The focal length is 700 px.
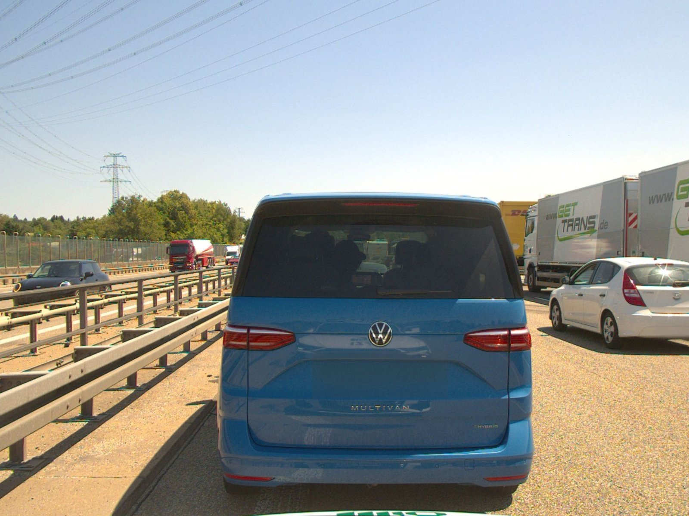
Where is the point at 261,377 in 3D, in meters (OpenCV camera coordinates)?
(-0.45, 0.62, 3.83)

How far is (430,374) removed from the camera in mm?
3807

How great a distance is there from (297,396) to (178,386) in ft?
13.4

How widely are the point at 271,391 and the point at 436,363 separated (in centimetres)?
92

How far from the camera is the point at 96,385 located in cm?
516

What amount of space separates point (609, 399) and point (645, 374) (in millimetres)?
1871

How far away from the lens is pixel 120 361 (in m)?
5.86

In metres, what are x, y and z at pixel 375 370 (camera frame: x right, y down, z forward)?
(0.17, 0.59, 3.85)

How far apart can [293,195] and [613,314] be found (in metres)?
9.10

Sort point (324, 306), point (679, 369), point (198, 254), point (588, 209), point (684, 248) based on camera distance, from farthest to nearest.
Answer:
point (198, 254)
point (588, 209)
point (684, 248)
point (679, 369)
point (324, 306)

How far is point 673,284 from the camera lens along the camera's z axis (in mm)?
11040

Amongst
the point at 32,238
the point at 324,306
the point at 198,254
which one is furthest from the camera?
the point at 198,254

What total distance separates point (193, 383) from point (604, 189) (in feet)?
55.5

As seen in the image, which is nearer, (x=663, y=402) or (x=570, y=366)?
(x=663, y=402)

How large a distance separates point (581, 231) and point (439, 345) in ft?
67.5

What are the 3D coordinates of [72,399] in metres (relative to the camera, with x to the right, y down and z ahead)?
(-1.81, 0.90, 4.66)

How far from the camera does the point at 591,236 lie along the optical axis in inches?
867

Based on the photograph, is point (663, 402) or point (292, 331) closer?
point (292, 331)

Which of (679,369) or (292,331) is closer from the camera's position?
(292,331)

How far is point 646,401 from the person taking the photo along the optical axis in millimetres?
7328

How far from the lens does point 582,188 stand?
22.8 m

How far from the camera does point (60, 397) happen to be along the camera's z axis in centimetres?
461

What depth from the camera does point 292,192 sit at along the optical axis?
164 inches
